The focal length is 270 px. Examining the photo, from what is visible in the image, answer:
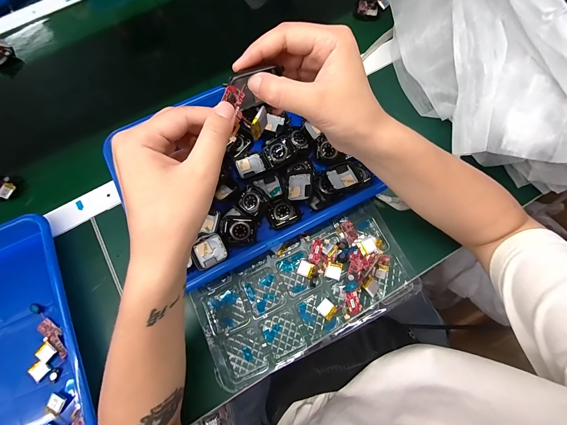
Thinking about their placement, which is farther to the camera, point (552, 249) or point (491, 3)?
point (491, 3)

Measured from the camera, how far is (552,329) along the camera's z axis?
214 millimetres

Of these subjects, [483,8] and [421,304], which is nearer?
[483,8]

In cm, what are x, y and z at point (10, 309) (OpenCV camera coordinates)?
(-51.1, 18.1, 51.3)

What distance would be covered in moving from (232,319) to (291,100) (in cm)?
26.8

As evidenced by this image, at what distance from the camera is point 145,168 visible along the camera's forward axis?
0.526 ft

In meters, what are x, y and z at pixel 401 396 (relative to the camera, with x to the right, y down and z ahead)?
(0.127, 0.198, 0.295)

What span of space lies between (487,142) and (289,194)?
0.247 meters

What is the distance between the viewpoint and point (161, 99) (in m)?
0.996

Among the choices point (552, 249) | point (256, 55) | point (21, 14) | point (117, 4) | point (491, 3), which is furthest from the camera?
point (117, 4)

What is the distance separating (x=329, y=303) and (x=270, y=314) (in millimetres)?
73

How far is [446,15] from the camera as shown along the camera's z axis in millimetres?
364

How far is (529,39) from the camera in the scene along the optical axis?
0.290 m

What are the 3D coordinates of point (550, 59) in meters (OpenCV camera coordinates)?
(0.270, -0.155, 0.277)

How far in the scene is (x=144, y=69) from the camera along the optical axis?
3.074 feet

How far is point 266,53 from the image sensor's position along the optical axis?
0.192 meters

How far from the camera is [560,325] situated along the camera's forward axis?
0.208 metres

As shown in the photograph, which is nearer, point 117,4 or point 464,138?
point 464,138

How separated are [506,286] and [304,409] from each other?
32.8 cm

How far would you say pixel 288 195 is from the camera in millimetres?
353

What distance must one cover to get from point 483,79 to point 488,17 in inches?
2.91

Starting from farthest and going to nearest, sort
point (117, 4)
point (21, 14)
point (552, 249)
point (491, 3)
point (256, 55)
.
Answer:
1. point (117, 4)
2. point (21, 14)
3. point (491, 3)
4. point (552, 249)
5. point (256, 55)

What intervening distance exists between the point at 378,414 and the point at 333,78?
0.329 metres
